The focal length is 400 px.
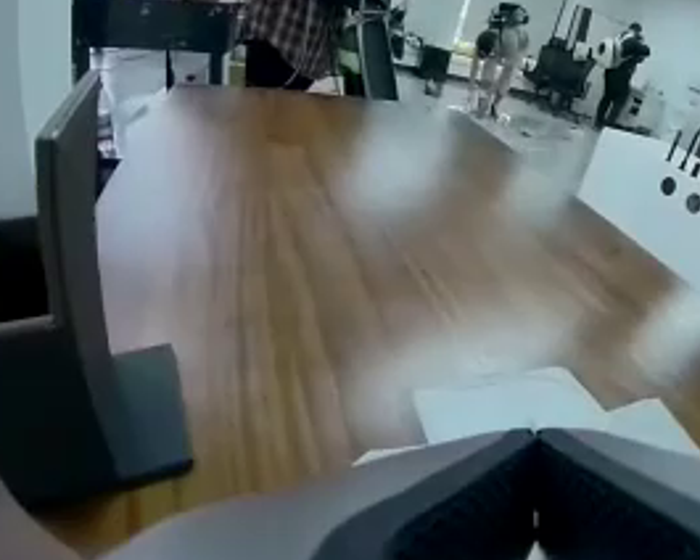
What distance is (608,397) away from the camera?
233 mm

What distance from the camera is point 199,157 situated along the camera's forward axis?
0.480m

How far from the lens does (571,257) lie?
1.243ft

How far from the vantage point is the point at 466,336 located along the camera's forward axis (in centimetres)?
28.1

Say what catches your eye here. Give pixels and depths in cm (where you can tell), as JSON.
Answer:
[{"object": "wooden table", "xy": [326, 254], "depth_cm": 35.0}, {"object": "black stand", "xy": [64, 347]}]

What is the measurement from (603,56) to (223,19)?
4.834 metres

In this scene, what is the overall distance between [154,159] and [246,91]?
1.145ft

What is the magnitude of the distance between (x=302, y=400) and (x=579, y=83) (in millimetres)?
5219

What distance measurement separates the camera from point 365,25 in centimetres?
111.8

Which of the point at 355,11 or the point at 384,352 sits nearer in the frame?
the point at 384,352

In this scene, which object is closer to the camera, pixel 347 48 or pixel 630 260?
pixel 630 260

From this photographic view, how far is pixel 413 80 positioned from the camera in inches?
183.16

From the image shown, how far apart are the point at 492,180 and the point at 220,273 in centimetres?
38.6

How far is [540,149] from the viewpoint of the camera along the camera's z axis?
3190mm

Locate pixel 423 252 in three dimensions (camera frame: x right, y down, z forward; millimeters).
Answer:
(66, -25, 365)

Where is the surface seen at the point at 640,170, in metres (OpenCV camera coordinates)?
(1.599, -0.613, 1.783)

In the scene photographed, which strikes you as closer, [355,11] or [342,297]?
[342,297]

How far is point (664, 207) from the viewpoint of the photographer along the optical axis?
164.5cm
